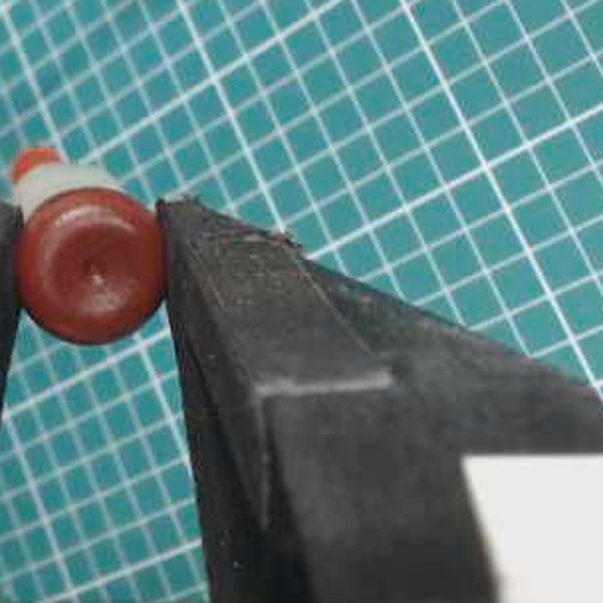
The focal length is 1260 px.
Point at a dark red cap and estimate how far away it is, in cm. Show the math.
Pixel: (92, 248)
Edges: (91, 189), (91, 344)
Apparent span = 344 - 189 = 155 px
Real span: about 1.8 cm
Depth = focal length * real span / apparent span = 1260 * 1.8 / 155 = 14.6 cm
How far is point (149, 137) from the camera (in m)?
0.316
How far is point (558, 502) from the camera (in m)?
0.071
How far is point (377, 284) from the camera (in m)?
0.280
